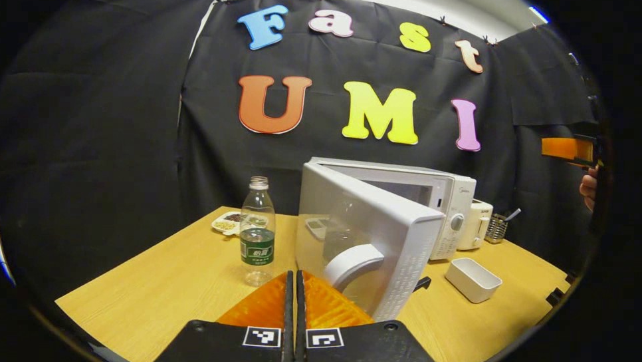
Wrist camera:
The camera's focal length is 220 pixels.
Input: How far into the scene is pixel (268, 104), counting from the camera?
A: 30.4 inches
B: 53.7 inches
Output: A
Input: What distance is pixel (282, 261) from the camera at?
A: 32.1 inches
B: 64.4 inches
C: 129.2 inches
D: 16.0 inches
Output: D
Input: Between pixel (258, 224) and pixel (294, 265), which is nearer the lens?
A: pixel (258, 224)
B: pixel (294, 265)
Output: A
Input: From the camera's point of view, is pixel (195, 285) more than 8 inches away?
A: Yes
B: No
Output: A
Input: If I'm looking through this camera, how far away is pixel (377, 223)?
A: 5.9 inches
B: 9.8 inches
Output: A
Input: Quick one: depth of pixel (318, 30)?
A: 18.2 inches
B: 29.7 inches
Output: B
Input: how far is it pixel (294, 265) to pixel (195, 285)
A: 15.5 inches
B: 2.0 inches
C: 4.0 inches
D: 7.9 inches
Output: D
